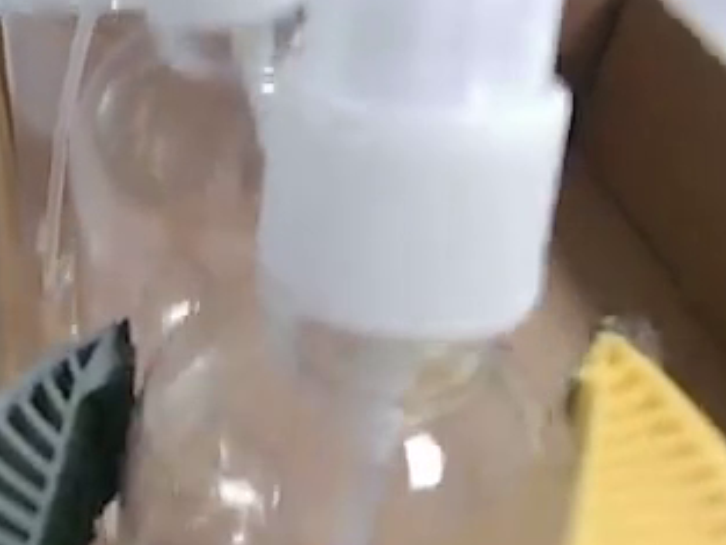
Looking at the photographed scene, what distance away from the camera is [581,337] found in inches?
10.73

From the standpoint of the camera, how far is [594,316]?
0.278 metres

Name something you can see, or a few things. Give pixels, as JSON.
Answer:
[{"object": "capped bottle", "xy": [418, 168]}, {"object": "held bottle", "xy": [407, 536]}]

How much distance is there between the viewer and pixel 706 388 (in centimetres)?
26.5

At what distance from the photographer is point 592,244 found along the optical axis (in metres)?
0.295

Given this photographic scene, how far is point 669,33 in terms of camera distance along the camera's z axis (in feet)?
0.907

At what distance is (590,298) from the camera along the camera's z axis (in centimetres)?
28.2

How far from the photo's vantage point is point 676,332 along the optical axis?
0.277 m

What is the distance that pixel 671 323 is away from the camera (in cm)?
27.8
